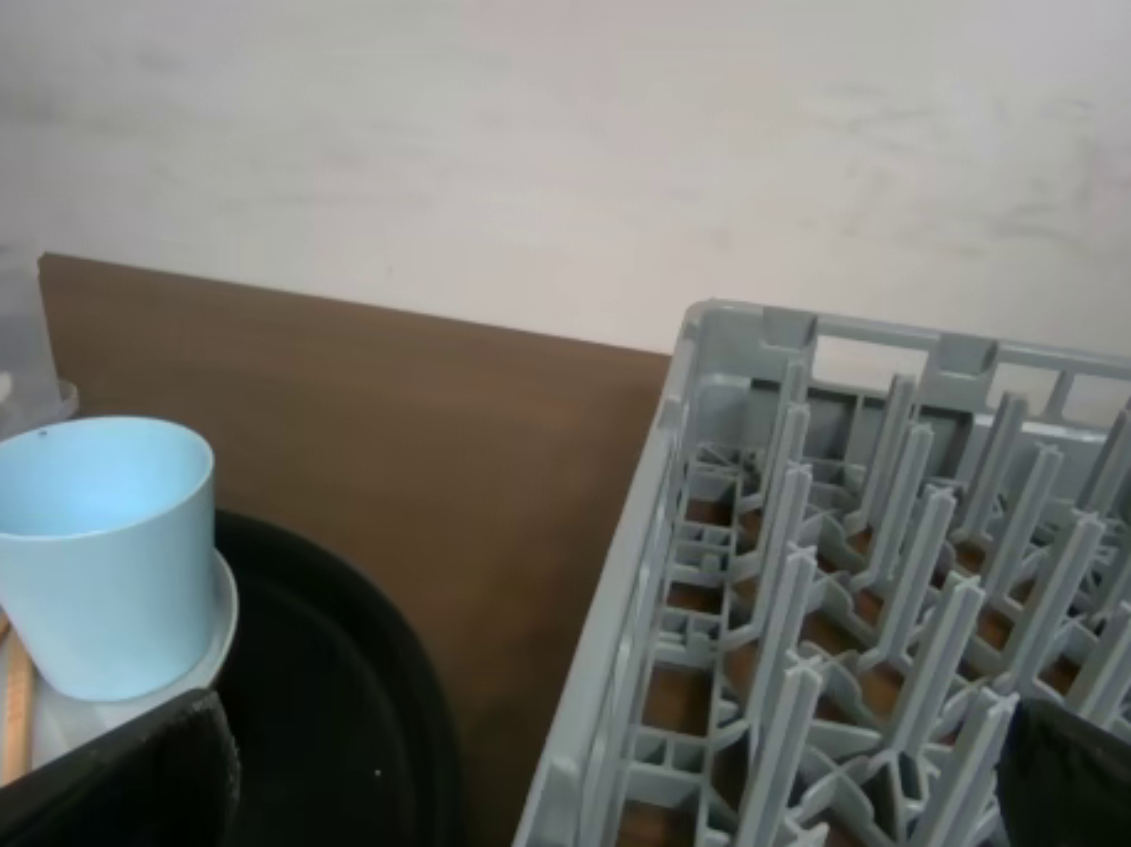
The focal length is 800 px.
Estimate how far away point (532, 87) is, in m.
0.566
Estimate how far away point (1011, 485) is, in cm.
44.1
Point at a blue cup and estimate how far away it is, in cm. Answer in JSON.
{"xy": [80, 502], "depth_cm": 29.5}
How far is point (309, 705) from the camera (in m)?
0.304
